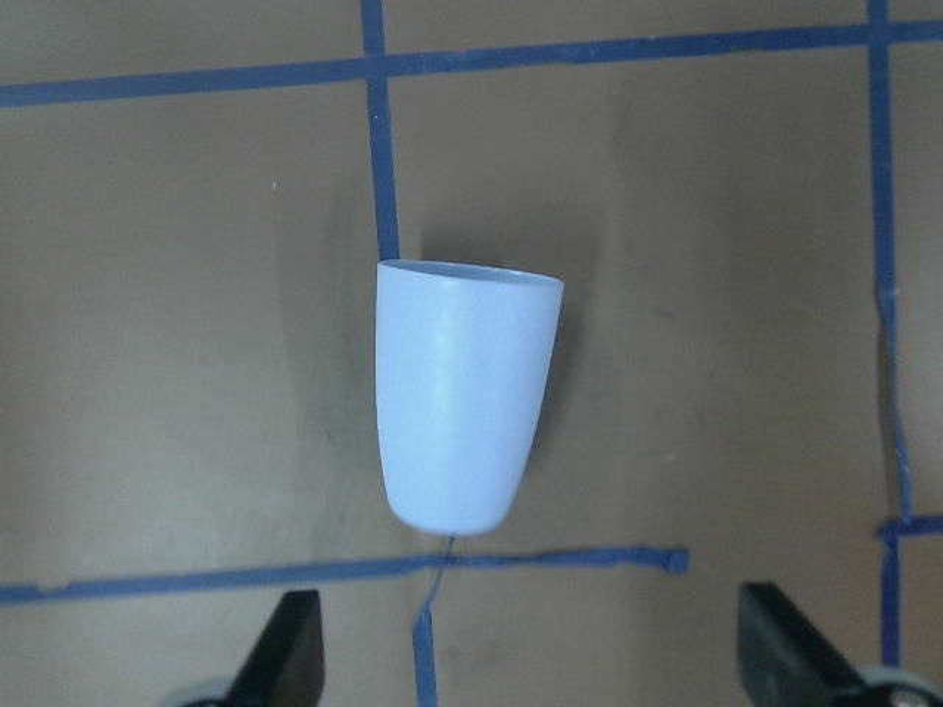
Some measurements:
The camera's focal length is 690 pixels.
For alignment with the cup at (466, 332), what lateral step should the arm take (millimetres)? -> 16 to the left
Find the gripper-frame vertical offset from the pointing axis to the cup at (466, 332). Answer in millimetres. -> 56 up
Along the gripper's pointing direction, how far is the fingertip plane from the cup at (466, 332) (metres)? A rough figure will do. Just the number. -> 0.11
